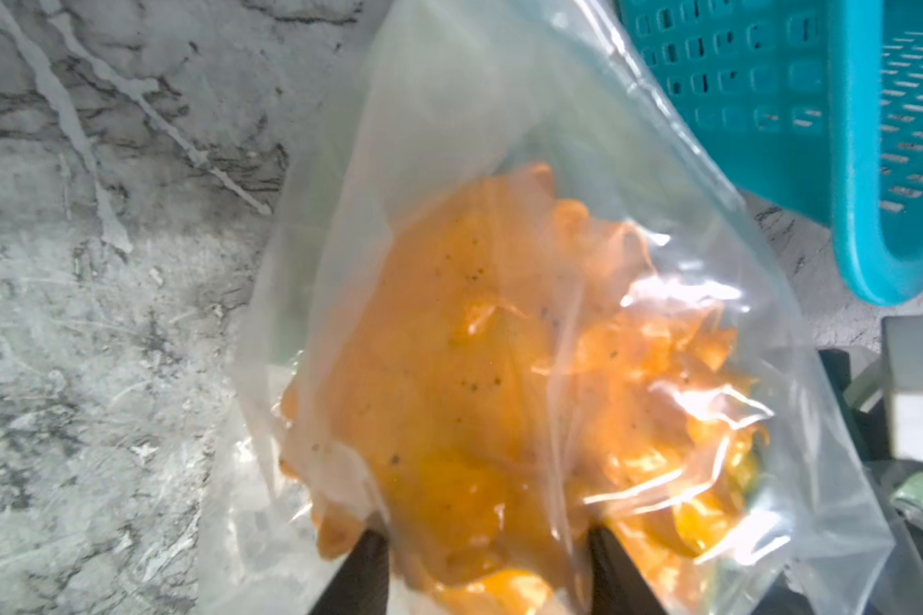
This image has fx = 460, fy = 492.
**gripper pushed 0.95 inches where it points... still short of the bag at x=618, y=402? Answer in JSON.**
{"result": false}

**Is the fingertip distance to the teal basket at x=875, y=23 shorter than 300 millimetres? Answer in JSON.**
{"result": true}

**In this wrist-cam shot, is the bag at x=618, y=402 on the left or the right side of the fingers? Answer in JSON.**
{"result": "right"}

